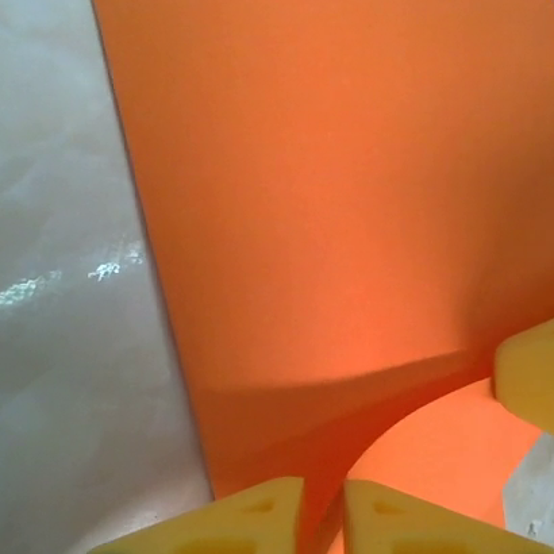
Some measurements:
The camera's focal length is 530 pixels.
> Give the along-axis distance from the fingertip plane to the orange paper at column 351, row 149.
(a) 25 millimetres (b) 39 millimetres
b
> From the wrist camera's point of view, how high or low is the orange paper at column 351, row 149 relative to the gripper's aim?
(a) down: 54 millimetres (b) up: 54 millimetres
b
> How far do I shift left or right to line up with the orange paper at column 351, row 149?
Right: 5 millimetres
